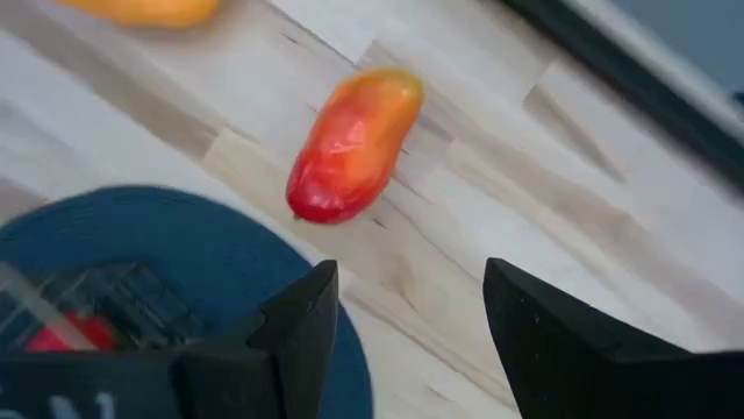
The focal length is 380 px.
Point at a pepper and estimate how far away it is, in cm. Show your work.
Location: (351, 144)
Endpoints: (319, 223), (387, 68)
Apparent size = sqrt((387 - 319)^2 + (223 - 68)^2) = 169 px
Actual size: about 11.2 cm
Depth = focal length * actual size / apparent size = 380 * 11.2 / 169 = 25.2 cm
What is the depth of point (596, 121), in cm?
28.4
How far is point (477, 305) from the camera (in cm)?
30.1
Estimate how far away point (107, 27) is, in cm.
28.2
